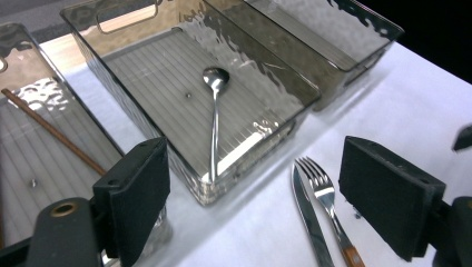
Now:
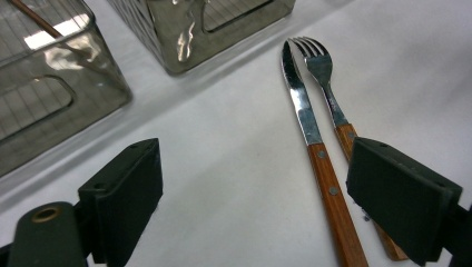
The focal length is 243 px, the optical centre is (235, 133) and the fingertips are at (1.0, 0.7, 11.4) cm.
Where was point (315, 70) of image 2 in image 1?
[321, 197]
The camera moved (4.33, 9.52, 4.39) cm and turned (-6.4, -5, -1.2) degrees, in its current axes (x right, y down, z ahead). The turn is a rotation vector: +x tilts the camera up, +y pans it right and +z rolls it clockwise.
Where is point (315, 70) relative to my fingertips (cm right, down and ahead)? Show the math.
In image 1: (321, 197)
Lens distortion: small
Without the rotation = (321, 197) rotated by (6.4, 5, 1.2) degrees = (342, 172)
Parallax in y = 172 - 70 = 102 px
Pixels from centre = 172 - 133 = 39 px
Depth = (focal length * move down - pixels from centre * move ahead) / parallax = (243 * 9.52 - 39 * 4.39) / 102 = (2313.36 - 171.21) / 102 = 2142.15 / 102 = 21.0 cm
Right of the camera = (x - centre x) * depth / focal length = (315 - 235) * 21.0 / 243 = 6.9 cm
Down from the camera = (y - centre y) * depth / focal length = (70 - 133) * 21.0 / 243 = -5.4 cm
From the fingertips = (right, down, depth) - fingertips = (6.9, -5.4, 21.0) - (1.0, 0.7, 11.4) = (5.9, -6.1, 9.6) cm
Would the fingertips close on that exact spot? no
